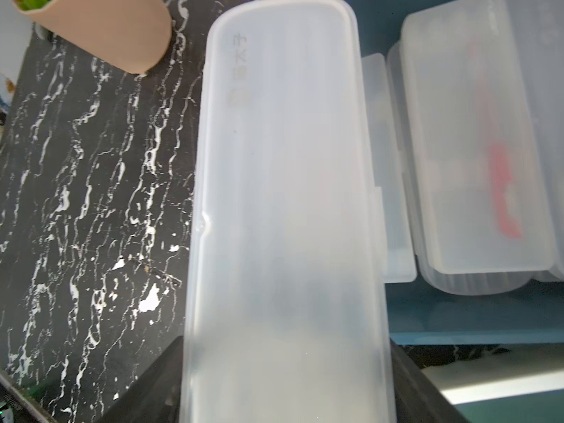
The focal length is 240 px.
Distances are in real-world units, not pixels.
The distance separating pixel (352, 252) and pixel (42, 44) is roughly 679 mm.
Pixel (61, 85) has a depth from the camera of 425 mm.
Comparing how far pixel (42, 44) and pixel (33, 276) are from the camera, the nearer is pixel (33, 276).
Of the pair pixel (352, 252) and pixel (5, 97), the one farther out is pixel (5, 97).
